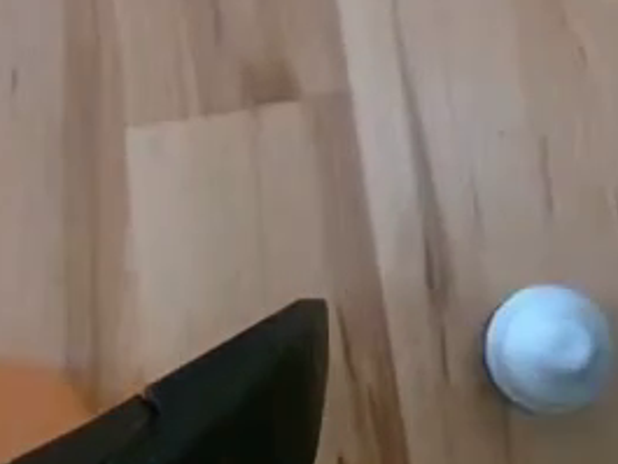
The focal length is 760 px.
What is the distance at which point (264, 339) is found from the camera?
3.67 inches

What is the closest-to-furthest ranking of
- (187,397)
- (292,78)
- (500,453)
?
(187,397), (500,453), (292,78)

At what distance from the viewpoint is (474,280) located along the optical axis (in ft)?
0.45

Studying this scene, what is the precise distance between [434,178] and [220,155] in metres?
0.04

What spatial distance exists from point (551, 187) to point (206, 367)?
81mm

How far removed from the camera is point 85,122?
15.7 cm

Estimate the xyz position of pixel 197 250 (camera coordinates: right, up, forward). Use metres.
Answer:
(-0.020, -0.003, 0.148)

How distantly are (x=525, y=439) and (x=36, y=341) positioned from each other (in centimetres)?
9.1

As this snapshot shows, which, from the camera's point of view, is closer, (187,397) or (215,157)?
(187,397)

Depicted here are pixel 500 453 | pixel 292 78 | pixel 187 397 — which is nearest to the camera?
pixel 187 397

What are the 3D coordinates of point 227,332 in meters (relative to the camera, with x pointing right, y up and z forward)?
(-0.014, -0.018, 0.144)

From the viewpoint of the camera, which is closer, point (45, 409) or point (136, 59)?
point (45, 409)

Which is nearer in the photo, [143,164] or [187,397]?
[187,397]

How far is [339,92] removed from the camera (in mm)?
149

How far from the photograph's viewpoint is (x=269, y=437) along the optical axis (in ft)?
0.27

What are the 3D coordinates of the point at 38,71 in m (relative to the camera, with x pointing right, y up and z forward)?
(-0.052, 0.032, 0.161)

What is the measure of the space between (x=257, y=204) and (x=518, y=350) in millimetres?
65

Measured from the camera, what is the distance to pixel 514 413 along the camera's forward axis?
132 millimetres

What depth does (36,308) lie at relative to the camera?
152 millimetres

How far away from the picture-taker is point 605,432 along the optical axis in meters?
0.13

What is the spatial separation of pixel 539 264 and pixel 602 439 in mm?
33

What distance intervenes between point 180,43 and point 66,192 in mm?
36

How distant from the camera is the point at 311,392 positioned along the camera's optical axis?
0.323 feet
